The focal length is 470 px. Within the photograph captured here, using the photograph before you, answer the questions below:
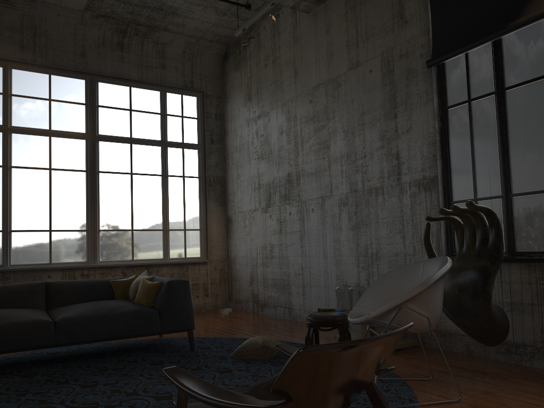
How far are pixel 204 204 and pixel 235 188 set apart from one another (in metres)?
0.72

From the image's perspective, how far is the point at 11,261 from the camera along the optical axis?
296 inches

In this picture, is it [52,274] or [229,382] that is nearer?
[229,382]

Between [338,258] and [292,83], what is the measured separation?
9.65 ft

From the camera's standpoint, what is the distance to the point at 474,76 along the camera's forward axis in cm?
486

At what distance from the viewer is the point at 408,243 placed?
546 cm

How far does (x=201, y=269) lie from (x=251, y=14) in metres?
4.76

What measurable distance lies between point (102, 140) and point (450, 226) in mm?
6131

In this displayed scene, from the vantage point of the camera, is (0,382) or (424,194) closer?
(0,382)

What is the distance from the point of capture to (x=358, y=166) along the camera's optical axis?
6.18 m

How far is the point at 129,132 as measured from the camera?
8.66 meters

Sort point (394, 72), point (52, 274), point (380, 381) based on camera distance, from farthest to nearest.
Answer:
point (52, 274)
point (394, 72)
point (380, 381)

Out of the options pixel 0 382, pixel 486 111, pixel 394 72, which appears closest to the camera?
pixel 0 382

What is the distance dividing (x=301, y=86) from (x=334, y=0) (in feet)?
4.27

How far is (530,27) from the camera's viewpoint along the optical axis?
437 centimetres

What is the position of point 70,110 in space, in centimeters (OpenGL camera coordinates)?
(-349, 188, -814)

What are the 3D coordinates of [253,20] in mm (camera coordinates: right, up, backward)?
(-261, 2743, -6515)

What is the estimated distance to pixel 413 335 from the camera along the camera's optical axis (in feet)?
17.7

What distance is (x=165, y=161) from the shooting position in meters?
8.94

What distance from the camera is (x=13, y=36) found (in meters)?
7.70

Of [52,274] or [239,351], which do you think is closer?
[239,351]

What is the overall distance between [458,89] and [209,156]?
214 inches

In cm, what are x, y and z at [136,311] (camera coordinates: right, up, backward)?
(-148, -100, -512)
